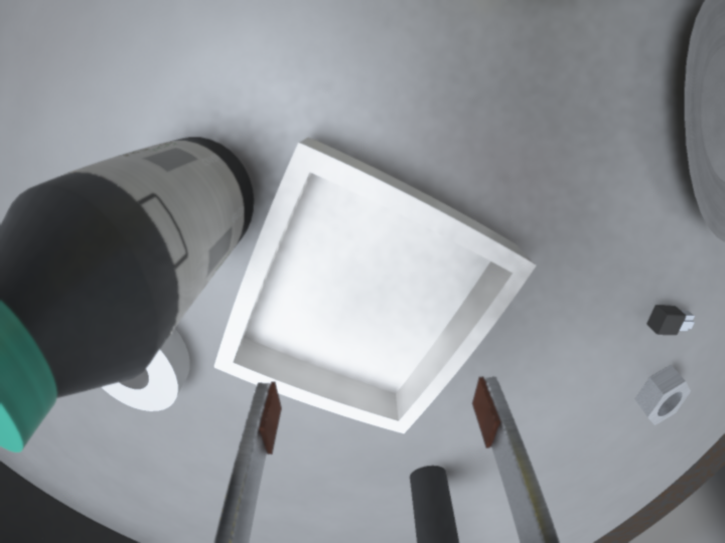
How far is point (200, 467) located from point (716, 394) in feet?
1.560

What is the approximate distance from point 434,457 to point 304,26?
252 mm

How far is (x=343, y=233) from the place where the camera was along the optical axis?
147 millimetres

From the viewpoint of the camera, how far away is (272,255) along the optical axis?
12.9 centimetres

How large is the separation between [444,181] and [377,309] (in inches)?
2.51

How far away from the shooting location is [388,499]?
246 millimetres

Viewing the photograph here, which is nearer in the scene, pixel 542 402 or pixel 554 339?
pixel 554 339

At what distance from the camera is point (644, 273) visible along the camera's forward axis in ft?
0.526

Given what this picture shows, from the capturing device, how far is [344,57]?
119 millimetres

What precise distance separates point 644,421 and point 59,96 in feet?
1.480

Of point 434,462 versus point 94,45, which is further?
point 434,462

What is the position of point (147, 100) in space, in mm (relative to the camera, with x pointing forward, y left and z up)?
(122, 91, 72)

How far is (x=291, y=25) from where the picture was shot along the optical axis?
113 millimetres

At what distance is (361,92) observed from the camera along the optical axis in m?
0.125

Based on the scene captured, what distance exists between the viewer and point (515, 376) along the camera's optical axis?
7.41 inches

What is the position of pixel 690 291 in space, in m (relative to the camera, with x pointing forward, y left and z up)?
(0.167, -0.212, -0.013)

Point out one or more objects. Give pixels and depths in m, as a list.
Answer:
- cylinder (432, 506): 0.194 m
- tray (366, 292): 0.159 m
- nut (660, 392): 0.183 m
- plug (670, 320): 0.160 m
- bottle (109, 269): 0.058 m

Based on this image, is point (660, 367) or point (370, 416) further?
point (660, 367)
